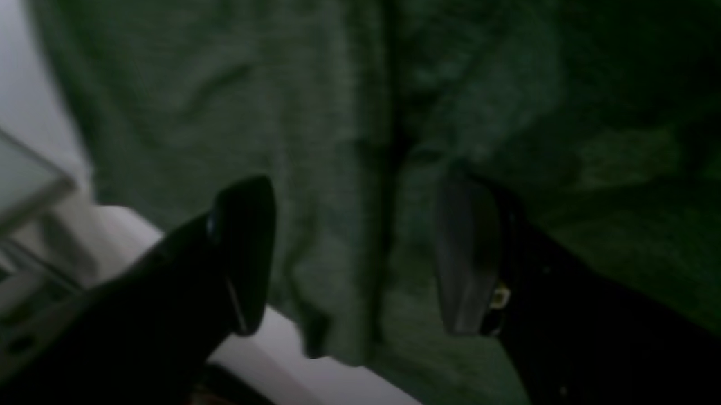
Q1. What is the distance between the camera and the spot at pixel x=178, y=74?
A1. 16.2 centimetres

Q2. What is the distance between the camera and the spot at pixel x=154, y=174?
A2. 22.7 centimetres

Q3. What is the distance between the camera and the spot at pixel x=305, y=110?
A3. 13.9 centimetres

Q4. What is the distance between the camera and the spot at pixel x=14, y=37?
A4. 20.7 centimetres

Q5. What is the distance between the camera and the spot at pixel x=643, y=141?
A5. 9.2 centimetres

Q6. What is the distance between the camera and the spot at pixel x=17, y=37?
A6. 20.6 centimetres

